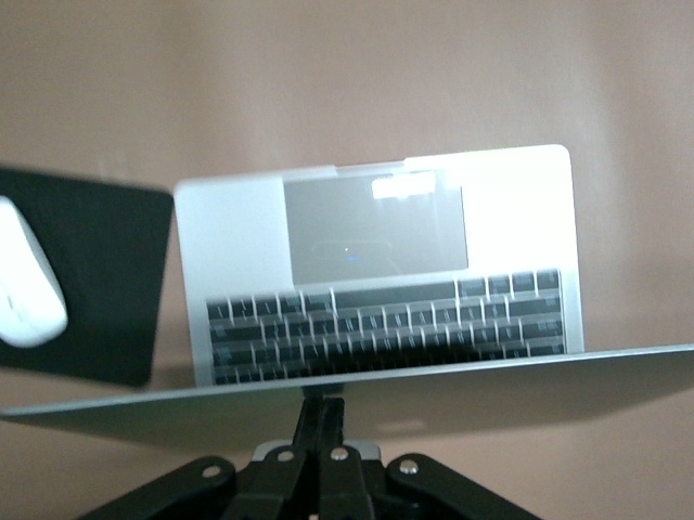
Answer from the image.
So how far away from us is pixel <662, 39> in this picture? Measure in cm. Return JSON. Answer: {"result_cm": 32}
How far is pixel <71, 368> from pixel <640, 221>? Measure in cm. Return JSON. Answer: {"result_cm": 47}
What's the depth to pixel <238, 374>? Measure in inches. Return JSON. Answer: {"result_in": 13}
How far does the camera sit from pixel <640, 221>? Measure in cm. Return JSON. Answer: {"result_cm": 32}
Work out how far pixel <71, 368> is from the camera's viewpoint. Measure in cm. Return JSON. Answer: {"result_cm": 33}
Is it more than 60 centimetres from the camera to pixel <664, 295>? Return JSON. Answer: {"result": false}
